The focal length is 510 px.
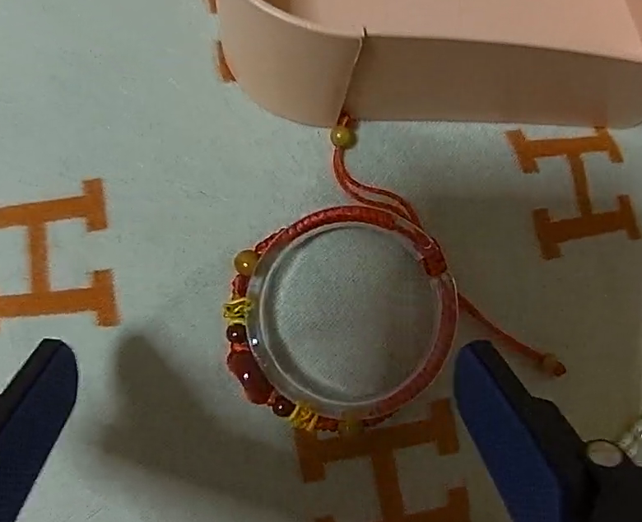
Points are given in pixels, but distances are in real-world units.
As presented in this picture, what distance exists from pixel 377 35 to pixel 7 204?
118mm

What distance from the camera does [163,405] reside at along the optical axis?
13.1cm

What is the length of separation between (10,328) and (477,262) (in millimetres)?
140

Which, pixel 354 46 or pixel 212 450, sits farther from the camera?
pixel 212 450

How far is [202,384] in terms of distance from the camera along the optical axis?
0.133 metres

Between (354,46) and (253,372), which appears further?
(253,372)

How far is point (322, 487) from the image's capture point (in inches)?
5.18

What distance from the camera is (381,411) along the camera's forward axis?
13.5 cm

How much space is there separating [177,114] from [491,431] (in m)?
0.122

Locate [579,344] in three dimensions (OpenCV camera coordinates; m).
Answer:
(0.083, 0.028, 0.147)

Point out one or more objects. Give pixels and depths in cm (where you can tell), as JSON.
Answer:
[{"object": "clear bangle", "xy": [350, 323]}, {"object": "smooth peach tray", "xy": [469, 80], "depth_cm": 12.7}, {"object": "red braided cord bracelet", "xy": [255, 351]}]

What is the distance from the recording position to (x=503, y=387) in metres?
0.095

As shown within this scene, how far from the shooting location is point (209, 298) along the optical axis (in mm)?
137

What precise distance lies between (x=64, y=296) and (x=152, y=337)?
0.029 meters

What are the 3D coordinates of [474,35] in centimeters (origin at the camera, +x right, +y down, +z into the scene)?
(3.8, -5.2, 10.7)

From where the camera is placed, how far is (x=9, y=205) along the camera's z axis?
134 millimetres

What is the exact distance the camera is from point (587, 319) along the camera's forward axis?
14.8 cm

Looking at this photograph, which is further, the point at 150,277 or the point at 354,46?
the point at 150,277
